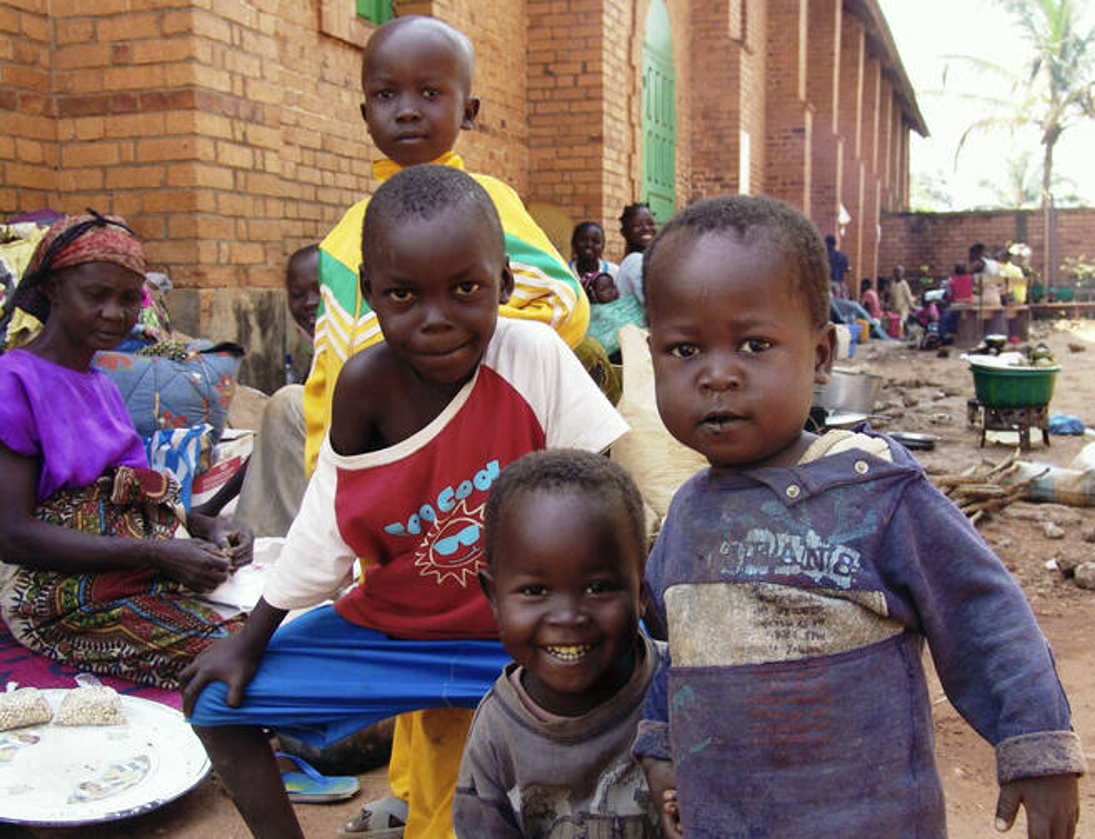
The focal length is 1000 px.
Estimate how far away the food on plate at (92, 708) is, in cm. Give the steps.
Opposite edges: (52, 716), (124, 715)
Actual size ≈ 19.3 cm
Apparent size = √((124 - 52)² + (716 - 715)²) = 72 px
Distance from the camera = focal length × actual size / apparent size = 1000 × 19.3 / 72 = 268.1 cm
